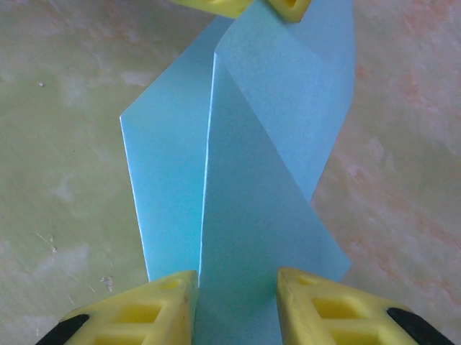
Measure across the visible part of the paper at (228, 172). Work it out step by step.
True size ≈ 9.7 cm
Endpoints: (130, 172), (321, 172)
Size in the image = 321 - 130 = 191 px
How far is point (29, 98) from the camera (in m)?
0.115
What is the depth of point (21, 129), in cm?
11.1
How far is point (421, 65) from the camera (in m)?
0.223
